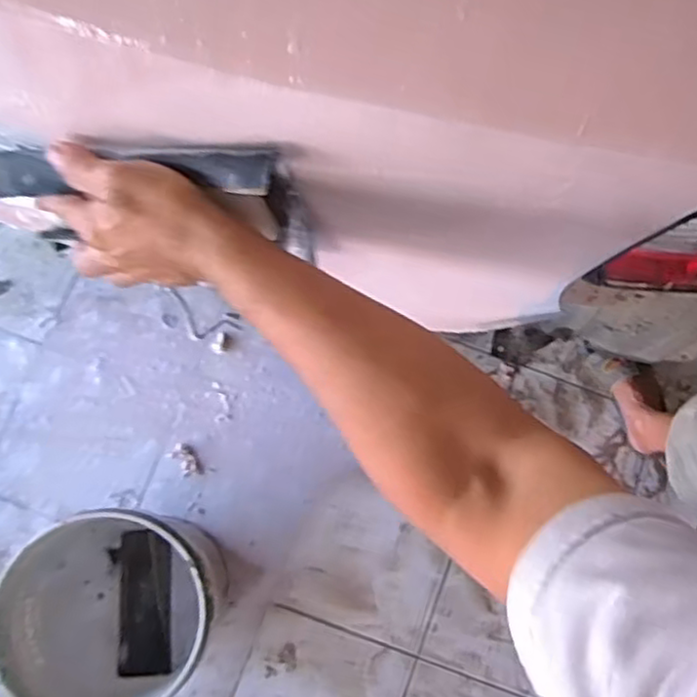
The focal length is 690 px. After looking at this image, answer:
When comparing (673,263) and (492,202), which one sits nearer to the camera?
(492,202)

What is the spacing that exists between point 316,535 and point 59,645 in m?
0.460

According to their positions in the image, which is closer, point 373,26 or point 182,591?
point 373,26

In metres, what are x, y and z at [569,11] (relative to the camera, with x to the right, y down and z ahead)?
(0.116, -0.174, 0.355)

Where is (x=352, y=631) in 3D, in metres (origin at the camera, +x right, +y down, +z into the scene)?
(0.014, 0.529, 1.283)

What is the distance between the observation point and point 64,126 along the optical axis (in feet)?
1.545

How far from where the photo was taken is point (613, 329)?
1.019m

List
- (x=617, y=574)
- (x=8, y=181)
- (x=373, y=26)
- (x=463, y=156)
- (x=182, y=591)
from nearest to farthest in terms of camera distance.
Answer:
(x=617, y=574) < (x=373, y=26) < (x=463, y=156) < (x=8, y=181) < (x=182, y=591)

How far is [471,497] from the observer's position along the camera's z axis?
345 millimetres

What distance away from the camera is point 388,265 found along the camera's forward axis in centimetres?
52.5

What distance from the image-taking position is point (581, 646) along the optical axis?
24.2 cm

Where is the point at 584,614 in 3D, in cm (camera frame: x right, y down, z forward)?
(8.7, 9.7, 24.4)

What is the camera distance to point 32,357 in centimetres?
139.7

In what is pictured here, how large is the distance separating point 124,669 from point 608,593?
105.8 centimetres

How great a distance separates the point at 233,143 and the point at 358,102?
0.304 feet

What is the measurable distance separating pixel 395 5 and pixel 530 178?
12.6 centimetres

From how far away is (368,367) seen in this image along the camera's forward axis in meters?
0.384

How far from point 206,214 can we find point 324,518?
3.223 feet

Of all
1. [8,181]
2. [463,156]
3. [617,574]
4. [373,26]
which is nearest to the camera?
[617,574]

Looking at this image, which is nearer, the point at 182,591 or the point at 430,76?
the point at 430,76

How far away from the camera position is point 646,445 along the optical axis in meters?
1.243

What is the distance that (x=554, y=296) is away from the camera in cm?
52.8

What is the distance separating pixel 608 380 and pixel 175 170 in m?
1.115
